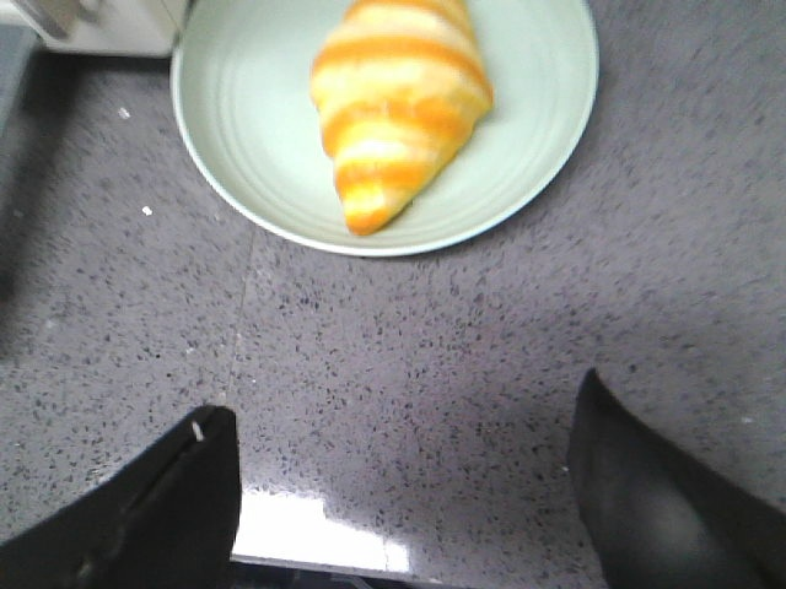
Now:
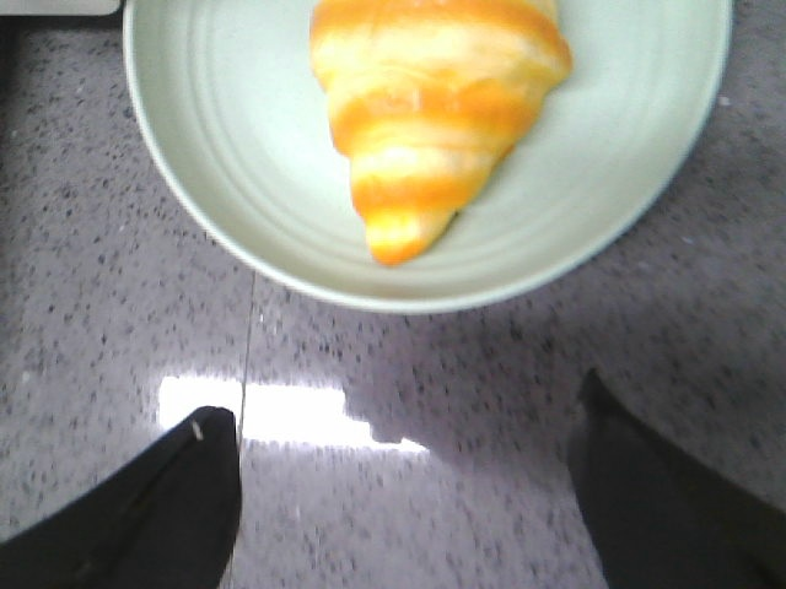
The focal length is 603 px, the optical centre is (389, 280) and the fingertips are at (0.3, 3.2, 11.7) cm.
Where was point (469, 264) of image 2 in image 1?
[420, 232]
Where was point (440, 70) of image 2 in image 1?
[402, 89]
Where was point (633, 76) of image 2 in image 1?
[537, 115]
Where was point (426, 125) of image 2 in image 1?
[391, 126]
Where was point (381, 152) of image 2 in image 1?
[358, 144]
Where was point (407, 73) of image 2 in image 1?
[379, 90]
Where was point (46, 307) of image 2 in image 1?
[75, 269]
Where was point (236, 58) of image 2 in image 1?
[252, 93]
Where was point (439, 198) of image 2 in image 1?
[398, 178]
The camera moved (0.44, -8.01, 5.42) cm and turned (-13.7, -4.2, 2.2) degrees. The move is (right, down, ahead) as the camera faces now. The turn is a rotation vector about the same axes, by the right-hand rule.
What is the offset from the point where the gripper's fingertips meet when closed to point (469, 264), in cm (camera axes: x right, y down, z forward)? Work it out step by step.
In image 1: (420, 232)
Lens distortion: small
Corrected for the turn = (420, 232) rotated by (13.7, 4.2, -2.2) degrees = (463, 78)
Disparity in y = 78 − 264 = -186 px
Pixels from centre = 78 − 280 = -202 px
Depth = (focal length × move down − pixels from centre × move ahead) ÷ disparity = (603 × (-8.01) − (-202) × 5.42) ÷ (-186) = (-4830.03 − (-1094.84)) ÷ (-186) = -3735.19 ÷ (-186) = 20.1 cm
Right of the camera = (x − centre x) × depth ÷ focal length = (469 − 389) × 20.1 ÷ 603 = 2.7 cm
Down from the camera = (y − centre y) × depth ÷ focal length = (264 − 280) × 20.1 ÷ 603 = -0.5 cm
Offset = (right, down, depth) − fingertips = (2.7, -0.5, 20.1) − (0.3, 3.2, 11.7) = (2.4, -3.7, 8.4) cm
Would the fingertips close on that exact spot? no
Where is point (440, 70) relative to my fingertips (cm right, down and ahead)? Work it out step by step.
In image 1: (402, 89)
Lens distortion: small
Corrected for the turn = (402, 89) rotated by (13.7, 4.2, -2.2) degrees = (439, -89)
Disparity in y = -89 − 70 = -159 px
Pixels from centre = -89 − 280 = -369 px
Depth = (focal length × move down − pixels from centre × move ahead) ÷ disparity = (603 × (-8.01) − (-369) × 5.42) ÷ (-159) = (-4830.03 − (-1999.98)) ÷ (-159) = -2830.05 ÷ (-159) = 17.8 cm
Right of the camera = (x − centre x) × depth ÷ focal length = (440 − 389) × 17.8 ÷ 603 = 1.5 cm
Down from the camera = (y − centre y) × depth ÷ focal length = (70 − 280) × 17.8 ÷ 603 = -6.2 cm
Offset = (right, down, depth) − fingertips = (1.5, -6.2, 17.8) − (0.3, 3.2, 11.7) = (1.2, -9.4, 6.1) cm
Would the fingertips close on that exact spot? no
